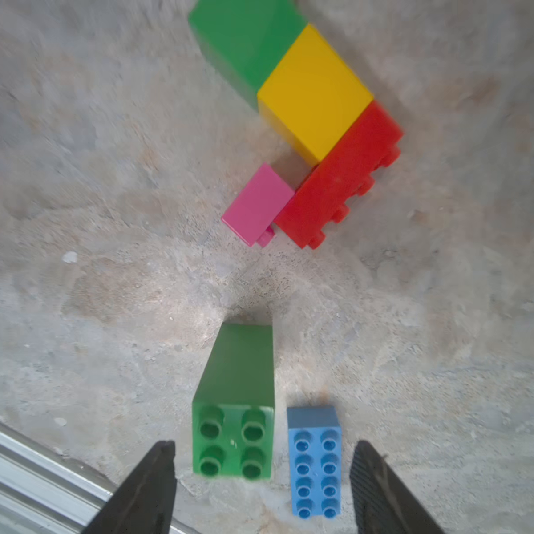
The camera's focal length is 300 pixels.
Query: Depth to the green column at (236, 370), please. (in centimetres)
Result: around 13.6 cm
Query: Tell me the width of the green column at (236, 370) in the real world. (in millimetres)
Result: around 31 mm
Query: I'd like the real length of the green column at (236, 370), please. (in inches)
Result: around 3.0 in
